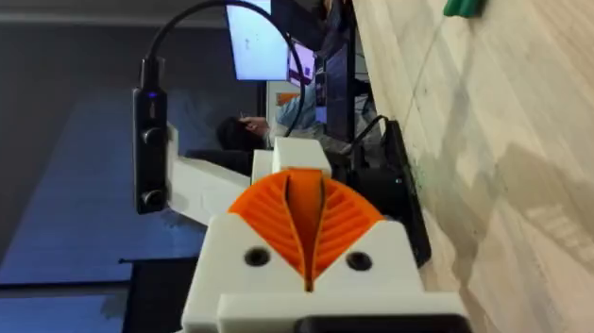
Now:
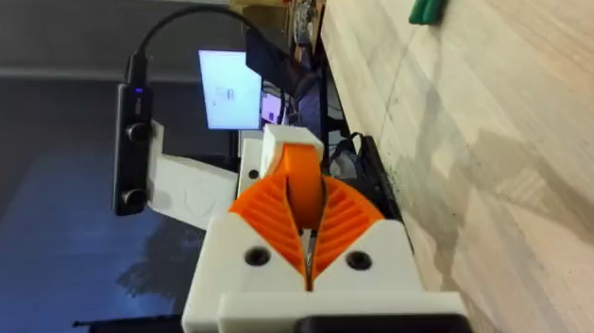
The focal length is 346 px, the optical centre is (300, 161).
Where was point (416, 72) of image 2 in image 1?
[448, 65]
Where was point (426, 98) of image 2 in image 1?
[456, 97]
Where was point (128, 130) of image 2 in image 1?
[144, 134]
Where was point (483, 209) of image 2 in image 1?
[504, 233]
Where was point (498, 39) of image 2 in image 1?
[541, 54]
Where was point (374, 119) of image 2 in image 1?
[400, 102]
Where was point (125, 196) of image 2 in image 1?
[145, 197]
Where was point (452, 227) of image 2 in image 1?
[471, 240]
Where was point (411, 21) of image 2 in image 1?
[446, 13]
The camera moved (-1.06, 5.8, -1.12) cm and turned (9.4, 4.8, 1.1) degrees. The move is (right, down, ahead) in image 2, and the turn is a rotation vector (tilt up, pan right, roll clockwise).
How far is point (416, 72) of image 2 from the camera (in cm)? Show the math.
In image 1: (448, 65)
Lens distortion: small
Corrected for the turn = (448, 65) rotated by (-9.4, -4.8, -1.1) degrees = (410, 124)
Shift in y = 124 - 72 = 52 px
Pixels from centre = 124 - 161 = -37 px
Depth = (focal length · move down - pixels from centre · move ahead) / shift = (346 · 5.8 - (-37) · (-1.12)) / 52 = (2006.8 - 41.44) / 52 = 1965.36 / 52 = 37.8 cm
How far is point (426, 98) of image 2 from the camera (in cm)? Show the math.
In image 1: (456, 97)
Lens distortion: small
Corrected for the turn = (456, 97) rotated by (-9.4, -4.8, -1.1) degrees = (419, 153)
Shift in y = 153 - 98 = 55 px
Pixels from centre = 153 - 161 = -8 px
Depth = (focal length · move down - pixels from centre · move ahead) / shift = (346 · 5.8 - (-8) · (-1.12)) / 55 = (2006.8 - 8.96) / 55 = 1997.84 / 55 = 36.3 cm
